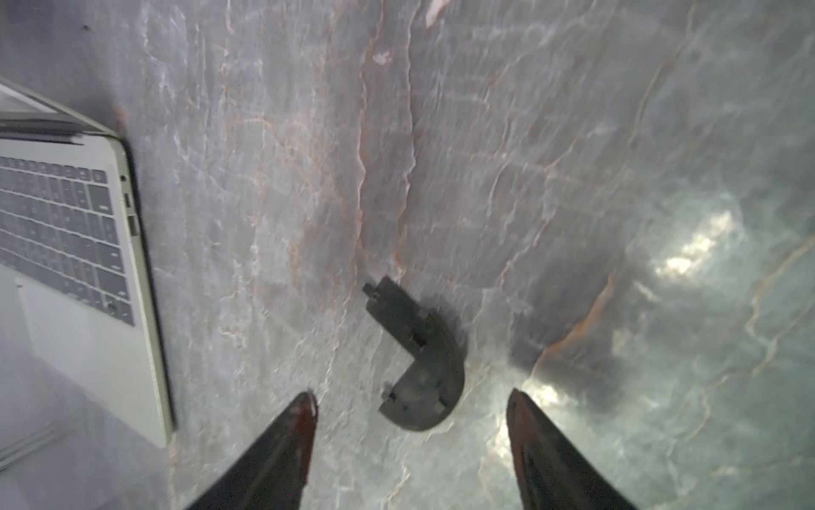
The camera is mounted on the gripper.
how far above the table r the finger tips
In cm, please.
3 centimeters.
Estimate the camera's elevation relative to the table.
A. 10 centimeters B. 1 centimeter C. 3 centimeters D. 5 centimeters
A
